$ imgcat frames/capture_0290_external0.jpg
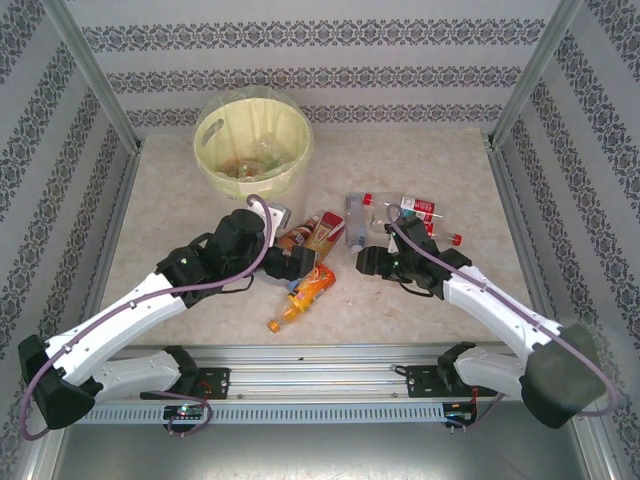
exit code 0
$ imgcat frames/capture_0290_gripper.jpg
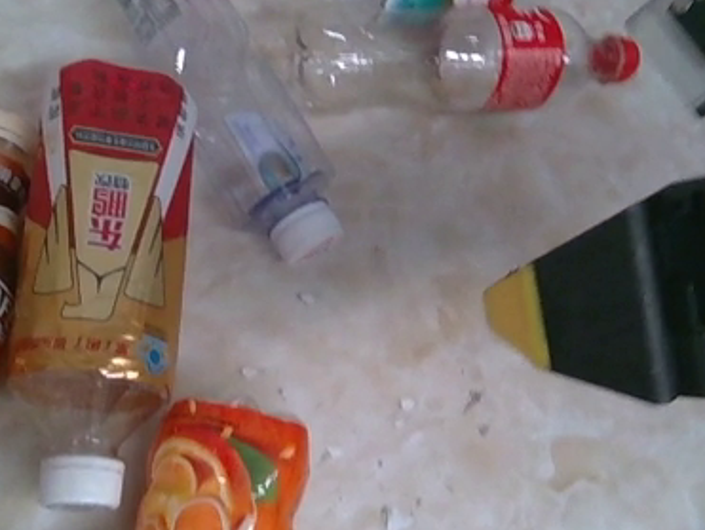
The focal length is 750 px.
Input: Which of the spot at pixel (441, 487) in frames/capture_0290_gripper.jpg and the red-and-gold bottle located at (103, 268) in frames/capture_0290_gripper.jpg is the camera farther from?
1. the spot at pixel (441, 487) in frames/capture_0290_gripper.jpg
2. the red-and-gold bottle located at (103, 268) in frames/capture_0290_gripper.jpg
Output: 1.
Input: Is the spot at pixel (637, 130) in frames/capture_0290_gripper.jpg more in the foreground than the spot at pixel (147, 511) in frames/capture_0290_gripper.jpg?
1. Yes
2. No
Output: 2.
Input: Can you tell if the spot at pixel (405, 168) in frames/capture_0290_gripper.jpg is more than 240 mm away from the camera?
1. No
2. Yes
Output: 2.
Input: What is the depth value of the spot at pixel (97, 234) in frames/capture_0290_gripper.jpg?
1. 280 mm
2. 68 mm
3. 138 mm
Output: 1.
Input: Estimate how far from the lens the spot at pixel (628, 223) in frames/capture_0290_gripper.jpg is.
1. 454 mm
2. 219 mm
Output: 2.
